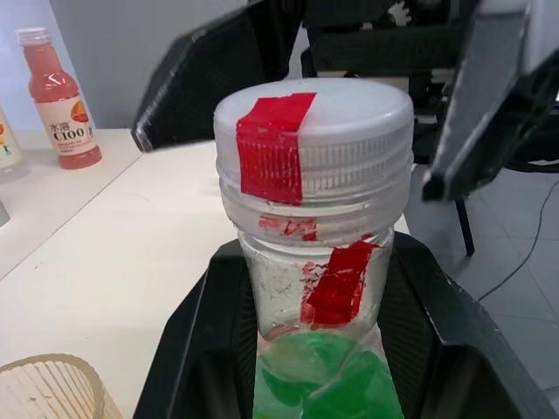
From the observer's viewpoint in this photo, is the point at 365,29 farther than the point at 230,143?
Yes

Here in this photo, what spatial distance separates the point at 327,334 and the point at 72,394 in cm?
13.0

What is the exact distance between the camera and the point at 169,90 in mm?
71

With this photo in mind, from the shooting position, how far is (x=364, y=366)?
85 mm

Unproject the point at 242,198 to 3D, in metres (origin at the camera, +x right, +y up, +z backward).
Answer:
(-0.006, 0.002, -0.061)

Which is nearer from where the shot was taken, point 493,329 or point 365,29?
point 493,329

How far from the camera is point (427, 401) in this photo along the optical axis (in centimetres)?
6.1

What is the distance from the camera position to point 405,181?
6.1 centimetres

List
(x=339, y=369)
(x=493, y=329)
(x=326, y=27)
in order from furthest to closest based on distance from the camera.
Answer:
1. (x=326, y=27)
2. (x=339, y=369)
3. (x=493, y=329)

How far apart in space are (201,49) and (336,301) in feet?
0.205

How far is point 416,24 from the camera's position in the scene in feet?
0.313

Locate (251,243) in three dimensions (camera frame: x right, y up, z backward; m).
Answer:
(-0.005, -0.006, -0.065)

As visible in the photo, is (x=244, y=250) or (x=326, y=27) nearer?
(x=244, y=250)

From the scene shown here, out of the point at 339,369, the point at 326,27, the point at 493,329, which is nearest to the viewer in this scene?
the point at 493,329

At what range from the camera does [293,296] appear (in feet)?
0.223

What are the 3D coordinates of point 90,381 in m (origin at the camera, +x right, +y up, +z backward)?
(-0.069, -0.063, -0.125)

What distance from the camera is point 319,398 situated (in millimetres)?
88

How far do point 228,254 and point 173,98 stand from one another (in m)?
0.035

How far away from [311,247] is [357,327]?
0.085 ft

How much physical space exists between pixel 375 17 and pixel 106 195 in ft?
1.441

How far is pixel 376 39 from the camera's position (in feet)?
0.328

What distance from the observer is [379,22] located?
9.9cm
